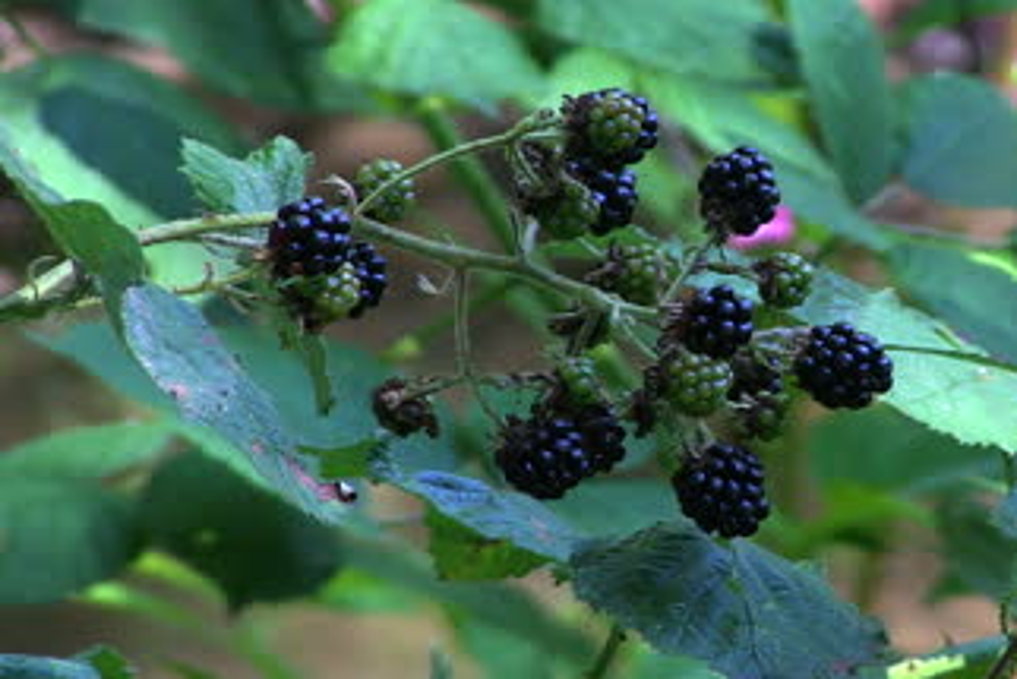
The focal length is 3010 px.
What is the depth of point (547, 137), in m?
0.590
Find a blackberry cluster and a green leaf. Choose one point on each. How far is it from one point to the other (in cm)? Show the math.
Blackberry cluster: pixel (560, 450), depth ≈ 57.6 cm
Green leaf: pixel (961, 380), depth ≈ 64.2 cm
Gap across the image ≈ 8.2 cm
Depth gap = 64.2 − 57.6 = 6.6 cm
Straight-line distance = √(gap across the image² + depth gap²) = √(8.2² + 6.6²) = 10.5 cm
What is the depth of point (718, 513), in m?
0.581
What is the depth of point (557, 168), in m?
0.590
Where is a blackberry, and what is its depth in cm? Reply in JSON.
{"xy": [844, 367], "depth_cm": 57.9}
